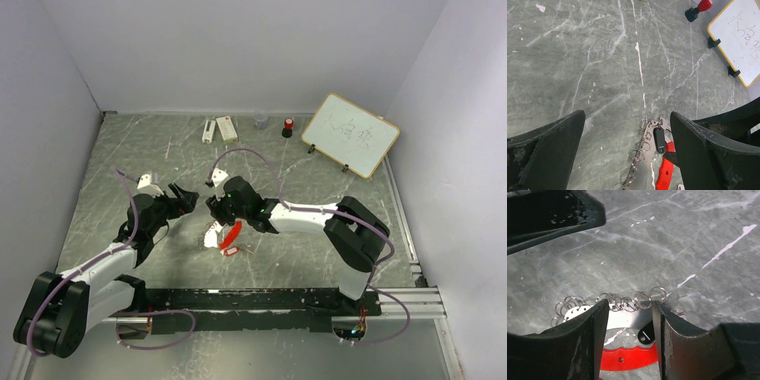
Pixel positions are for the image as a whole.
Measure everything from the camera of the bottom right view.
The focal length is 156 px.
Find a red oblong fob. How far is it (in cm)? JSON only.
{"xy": [626, 358], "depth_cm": 20.5}
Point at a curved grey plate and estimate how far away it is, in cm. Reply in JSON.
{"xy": [626, 320], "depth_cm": 21.2}
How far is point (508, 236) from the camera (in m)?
0.079
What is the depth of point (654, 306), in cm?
12.9
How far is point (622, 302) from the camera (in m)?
0.215
